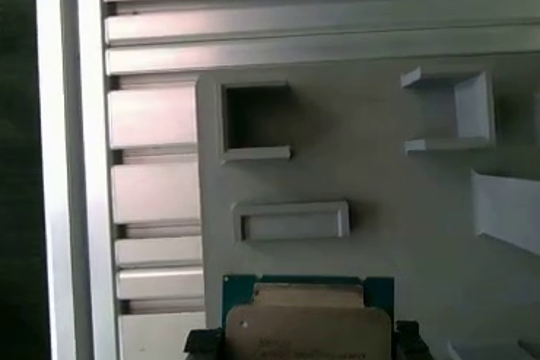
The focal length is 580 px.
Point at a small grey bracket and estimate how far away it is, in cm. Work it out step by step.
Position in the image: (260, 220)
Opposite edges: (234, 223), (347, 219)
Span in pixels = √((347 - 234)² + (223 - 219)²) = 113 px
Actual span ≈ 5.6 cm
Depth = focal length × actual span / span in pixels = 580 × 5.6 / 113 = 28.7 cm
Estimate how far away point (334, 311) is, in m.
0.15
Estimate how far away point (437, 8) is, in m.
0.31
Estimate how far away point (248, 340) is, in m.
0.15
